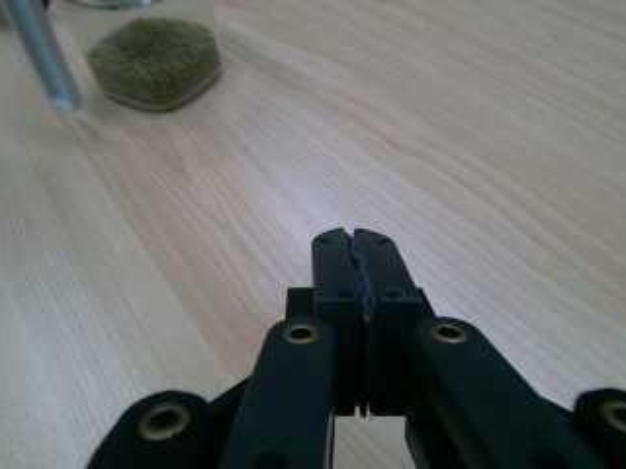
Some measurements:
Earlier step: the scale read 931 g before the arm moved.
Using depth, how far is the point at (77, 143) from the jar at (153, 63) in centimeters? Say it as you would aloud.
seven centimetres
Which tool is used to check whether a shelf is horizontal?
A spirit level
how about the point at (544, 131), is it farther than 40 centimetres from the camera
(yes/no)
no
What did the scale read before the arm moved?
The scale read 931 g.
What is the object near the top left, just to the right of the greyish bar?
It is a clear container partly filled with something green and flaky, like dried herbs.
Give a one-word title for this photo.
Gripper
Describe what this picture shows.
A black two-fingered gripper reaches over a light wood-grain surface, with a clear container of dried green flakes and a greyish bar near the top left.
